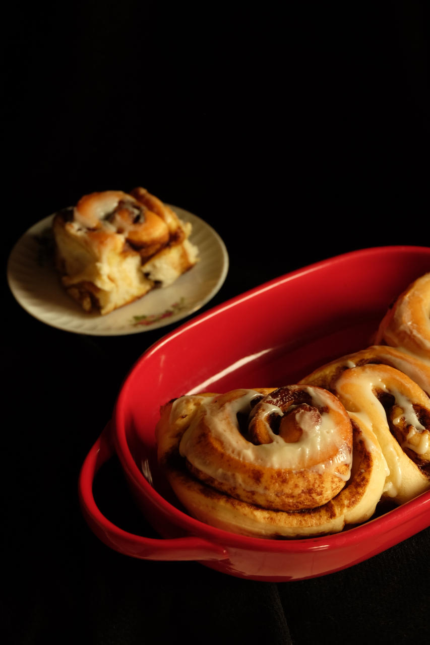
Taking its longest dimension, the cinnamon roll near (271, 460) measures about 106 mm.
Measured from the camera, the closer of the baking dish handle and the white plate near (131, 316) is the baking dish handle.
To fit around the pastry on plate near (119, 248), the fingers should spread 94 mm.
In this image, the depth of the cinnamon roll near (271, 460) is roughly 473 mm.
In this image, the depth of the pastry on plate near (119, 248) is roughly 703 mm.
